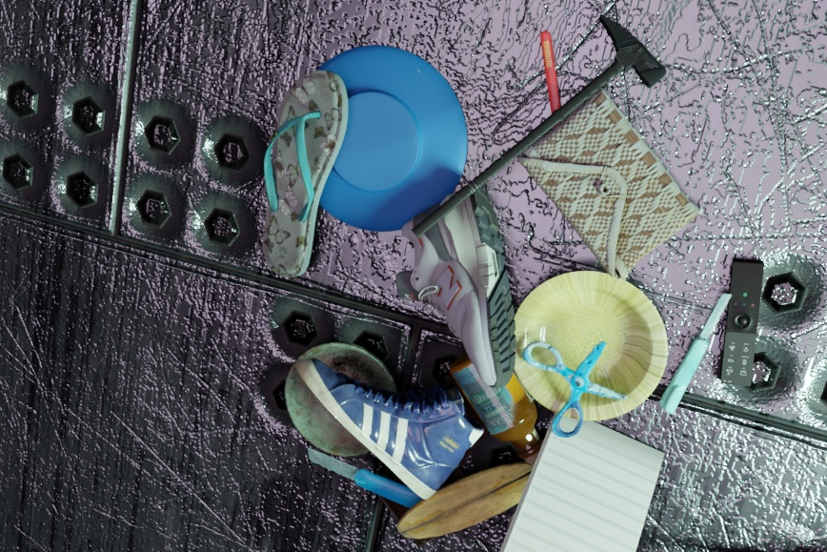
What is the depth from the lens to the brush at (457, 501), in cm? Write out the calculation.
Opposite edges: (397, 529), (529, 472)
True span parallel to the image plane ≈ 18.2 cm
Apparent span = √((529 - 397)² + (529 - 472)²) = 144 px
Focal length ≈ 870 px
Depth = focal length · true span / apparent span = 870 · 18.2 / 144 = 110.0 cm
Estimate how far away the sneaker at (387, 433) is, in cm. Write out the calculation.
Opposite edges: (299, 359), (440, 487)
True span parallel to the image plane ≈ 22.9 cm
Apparent span = √((440 - 299)² + (487 - 359)²) = 190 px
Depth = focal length · true span / apparent span = 870 · 22.9 / 190 = 104.9 cm
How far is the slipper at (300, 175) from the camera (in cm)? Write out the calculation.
Opposite edges: (326, 70), (271, 269)
True span parallel to the image plane ≈ 25.1 cm
Apparent span = √((326 - 271)² + (269 - 70)²) = 206 px
Depth = focal length · true span / apparent span = 870 · 25.1 / 206 = 106.0 cm
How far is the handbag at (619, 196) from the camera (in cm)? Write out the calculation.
Opposite edges: (561, 123), (657, 245)
True span parallel to the image plane ≈ 17.5 cm
Apparent span = √((657 - 561)² + (245 - 123)²) = 155 px
Depth = focal length · true span / apparent span = 870 · 17.5 / 155 = 98.2 cm
